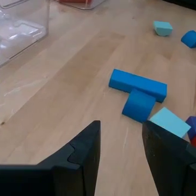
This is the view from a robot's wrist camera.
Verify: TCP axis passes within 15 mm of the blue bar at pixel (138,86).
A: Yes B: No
B
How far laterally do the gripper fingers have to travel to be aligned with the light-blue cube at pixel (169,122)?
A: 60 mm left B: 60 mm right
B
